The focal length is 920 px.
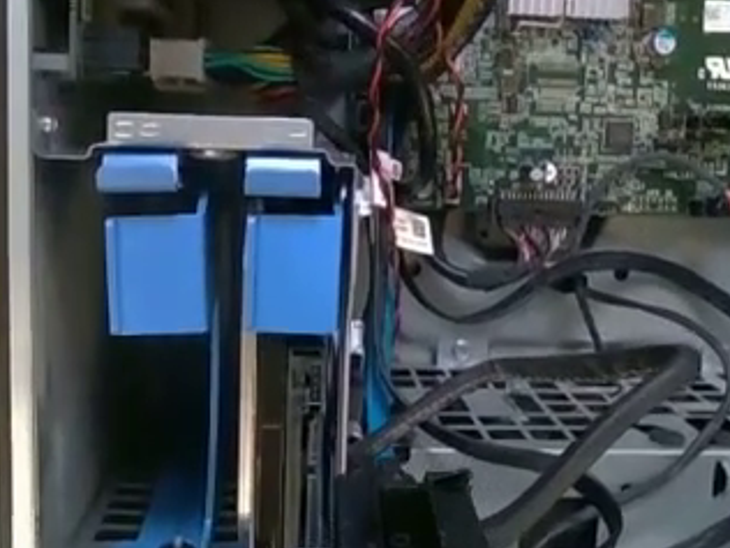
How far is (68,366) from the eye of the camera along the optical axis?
0.769 ft

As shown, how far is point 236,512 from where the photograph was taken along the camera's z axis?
22.6 cm

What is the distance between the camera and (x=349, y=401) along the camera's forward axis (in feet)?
0.77

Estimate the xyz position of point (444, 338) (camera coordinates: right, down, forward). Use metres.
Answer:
(0.031, 0.025, 0.358)

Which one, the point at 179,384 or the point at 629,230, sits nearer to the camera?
the point at 179,384

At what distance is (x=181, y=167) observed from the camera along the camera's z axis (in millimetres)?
196

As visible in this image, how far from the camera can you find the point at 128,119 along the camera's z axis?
0.19 m

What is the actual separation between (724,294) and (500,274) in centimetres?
9.3

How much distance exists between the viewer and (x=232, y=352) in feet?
0.76

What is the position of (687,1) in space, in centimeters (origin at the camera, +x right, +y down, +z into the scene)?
(11.8, -10.0, 33.5)

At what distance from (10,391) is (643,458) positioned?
184mm

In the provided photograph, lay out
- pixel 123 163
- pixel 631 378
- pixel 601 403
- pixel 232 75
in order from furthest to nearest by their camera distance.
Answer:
pixel 631 378 → pixel 601 403 → pixel 232 75 → pixel 123 163

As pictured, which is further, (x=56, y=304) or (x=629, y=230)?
(x=629, y=230)

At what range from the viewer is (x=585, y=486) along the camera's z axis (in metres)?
0.26

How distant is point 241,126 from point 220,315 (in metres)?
0.05

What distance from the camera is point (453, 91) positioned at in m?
0.33

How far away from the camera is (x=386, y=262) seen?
0.28 metres

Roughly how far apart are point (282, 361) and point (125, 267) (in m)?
0.04

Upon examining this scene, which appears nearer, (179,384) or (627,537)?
(627,537)

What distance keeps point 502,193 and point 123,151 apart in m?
0.18

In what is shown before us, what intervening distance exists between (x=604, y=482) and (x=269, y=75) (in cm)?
15.6

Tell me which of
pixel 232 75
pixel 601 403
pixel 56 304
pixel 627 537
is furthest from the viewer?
pixel 601 403

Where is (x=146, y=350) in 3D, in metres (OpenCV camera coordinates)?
(-0.080, 0.028, 0.335)
